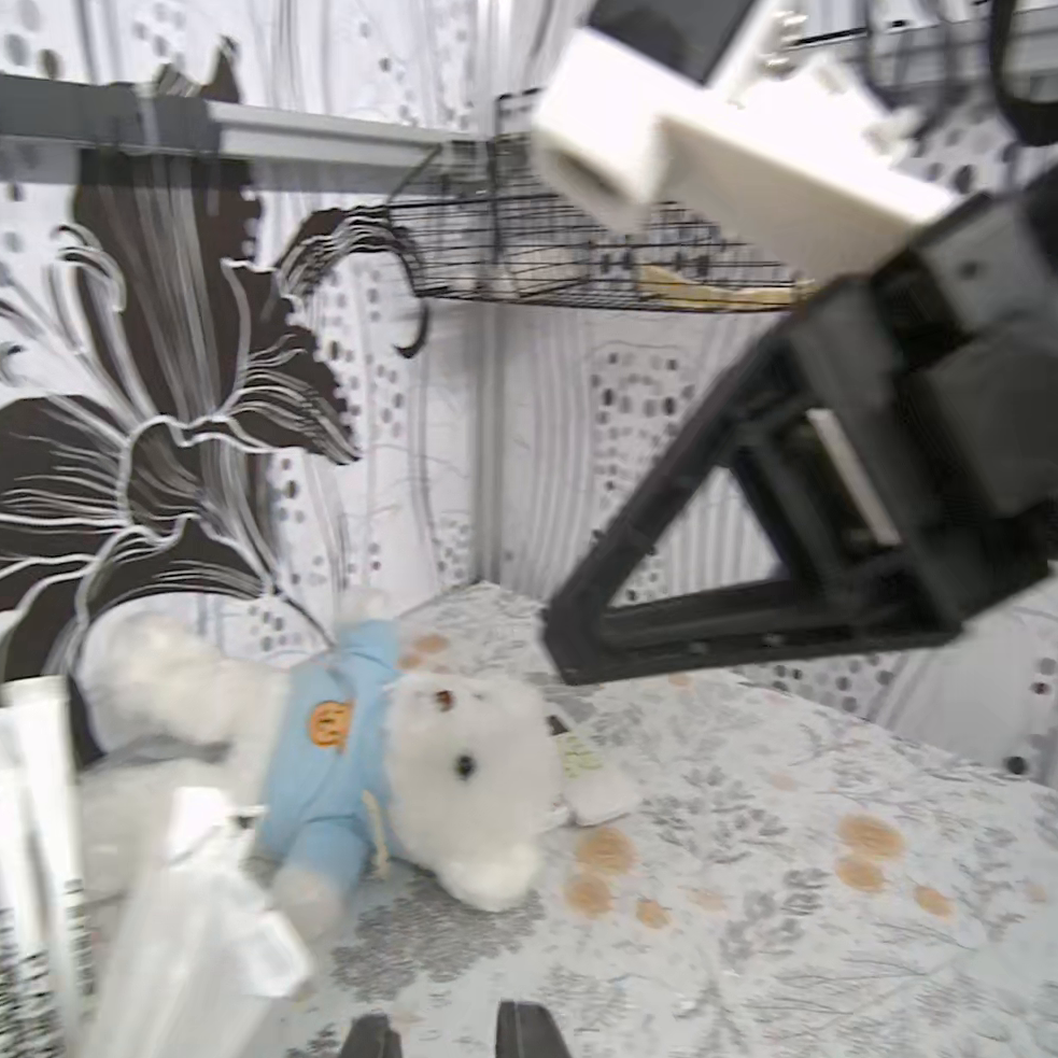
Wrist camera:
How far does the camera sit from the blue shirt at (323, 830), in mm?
Approximately 428 mm
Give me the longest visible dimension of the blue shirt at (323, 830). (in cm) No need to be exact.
Approximately 15 cm
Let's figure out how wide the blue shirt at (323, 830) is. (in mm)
Approximately 67 mm
